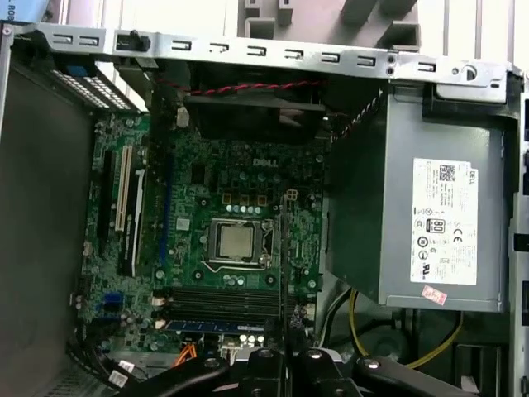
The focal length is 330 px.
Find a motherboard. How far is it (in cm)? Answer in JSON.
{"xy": [183, 247], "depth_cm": 34.0}
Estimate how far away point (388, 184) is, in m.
0.207
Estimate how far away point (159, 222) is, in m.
0.313
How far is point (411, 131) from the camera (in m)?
0.209
